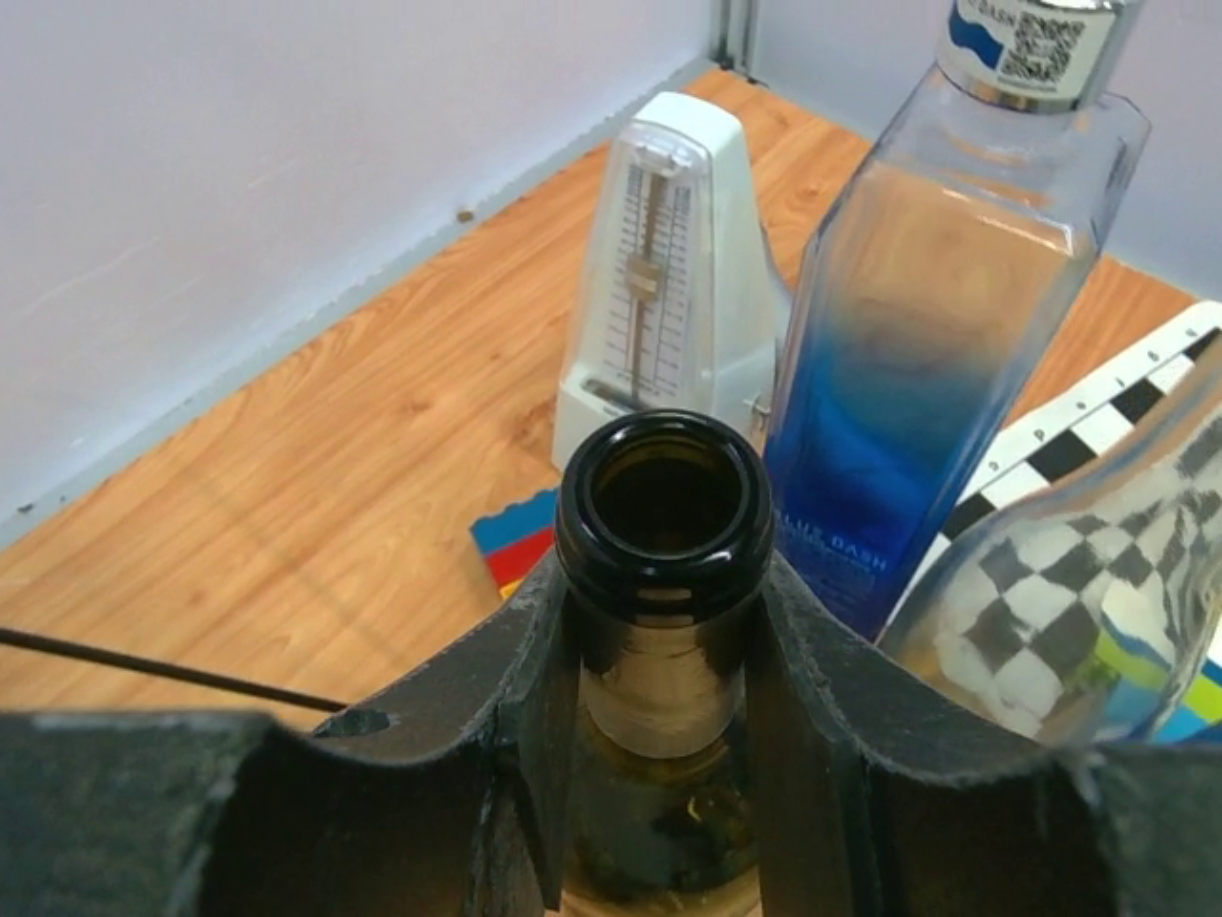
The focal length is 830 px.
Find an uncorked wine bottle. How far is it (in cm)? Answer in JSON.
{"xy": [663, 524], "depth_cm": 11.7}
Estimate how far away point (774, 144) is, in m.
0.626
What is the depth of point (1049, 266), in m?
0.163
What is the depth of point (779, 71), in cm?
71.8
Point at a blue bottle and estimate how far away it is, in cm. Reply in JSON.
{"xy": [955, 247], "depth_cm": 16.9}
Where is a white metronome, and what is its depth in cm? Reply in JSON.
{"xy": [680, 316], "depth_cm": 34.7}
